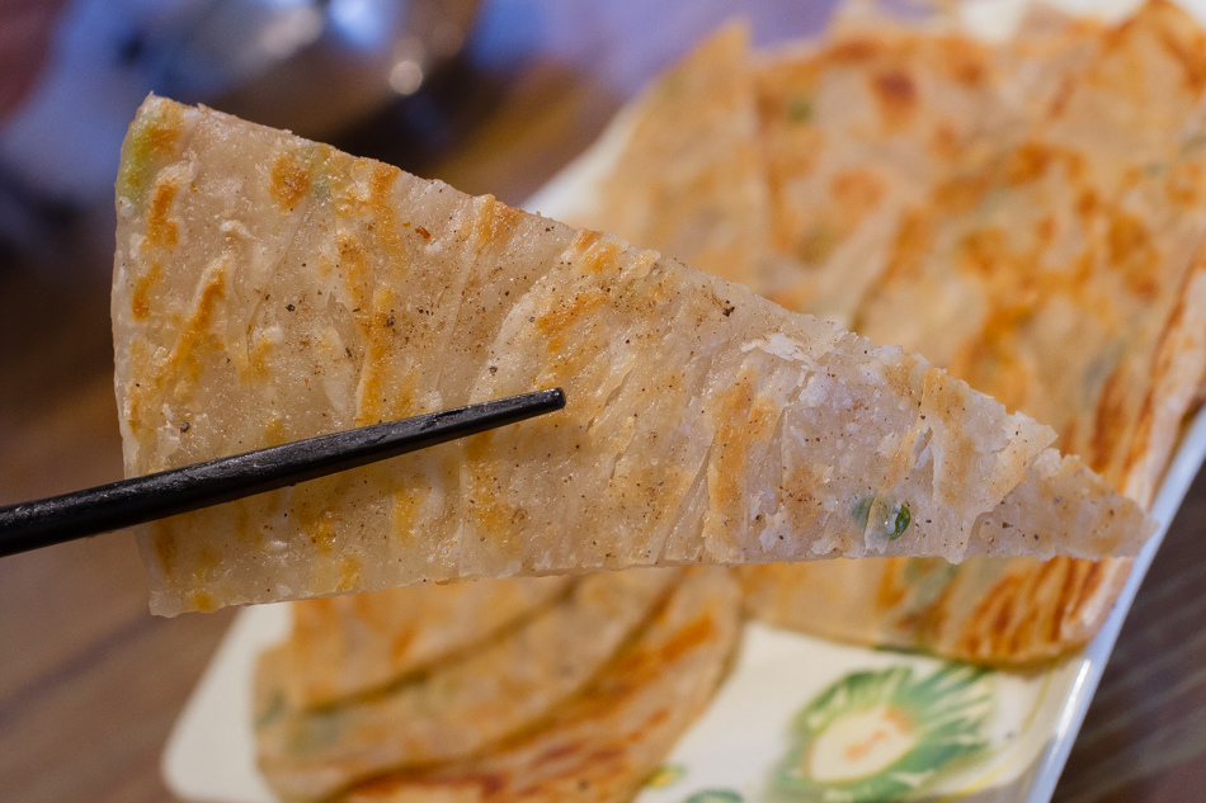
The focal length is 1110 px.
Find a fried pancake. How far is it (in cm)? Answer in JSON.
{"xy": [494, 317], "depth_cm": 11.9}
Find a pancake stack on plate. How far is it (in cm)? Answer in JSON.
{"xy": [499, 690], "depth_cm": 16.9}
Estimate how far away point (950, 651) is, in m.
0.145
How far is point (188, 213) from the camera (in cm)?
11.7
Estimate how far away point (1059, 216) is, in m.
0.169
